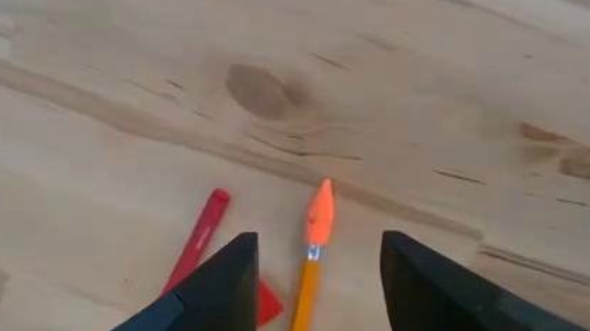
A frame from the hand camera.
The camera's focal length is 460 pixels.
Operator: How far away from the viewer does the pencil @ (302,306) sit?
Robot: About 7.4 inches.
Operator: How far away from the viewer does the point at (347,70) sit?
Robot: About 6.9 inches.
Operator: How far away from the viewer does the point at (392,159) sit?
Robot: About 7.0 inches.
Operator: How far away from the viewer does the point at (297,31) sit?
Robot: About 6.9 inches.
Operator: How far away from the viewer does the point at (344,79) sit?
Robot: About 6.9 inches.
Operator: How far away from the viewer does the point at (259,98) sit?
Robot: About 7.1 inches.
